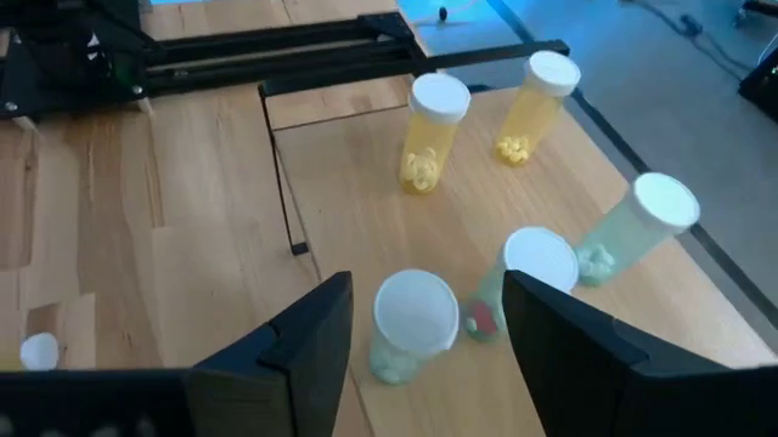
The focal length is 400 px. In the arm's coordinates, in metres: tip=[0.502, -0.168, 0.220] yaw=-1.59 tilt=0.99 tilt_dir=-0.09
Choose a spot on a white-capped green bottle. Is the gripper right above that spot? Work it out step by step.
White-capped green bottle: pixel (407, 325)
Spot straight below the gripper: (427, 303)
Offset right in the picture ~ -0.006 m
Offset up in the picture ~ -0.007 m
Picture right, in the arm's axes = (cos(yaw), sin(yaw)) = (cos(-1.59), sin(-1.59)) = (-0.019, -1.000)
Picture up, in the arm's axes = (-sin(yaw), cos(yaw)) = (1.000, -0.019)
Move = offset right * picture right + offset up * picture up = -0.006 * (-0.019, -1.000) + (-0.007) * (1.000, -0.019) = (-0.007, 0.006) m
Goal = tip + move = (0.502, -0.168) + (-0.007, 0.006) = (0.495, -0.162) m
Length of the move = sqrt((-0.007)**2 + 0.006**2) = 0.009 m
Lined up (within 0.02 m)? 0.009 < 0.02, so yes
